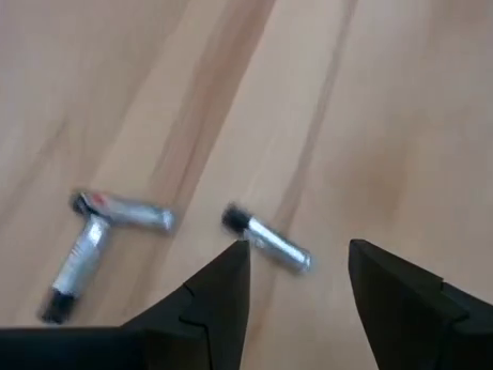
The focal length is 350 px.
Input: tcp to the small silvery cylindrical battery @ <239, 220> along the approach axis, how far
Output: approximately 4.2 cm
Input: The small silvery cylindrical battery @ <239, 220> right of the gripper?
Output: no
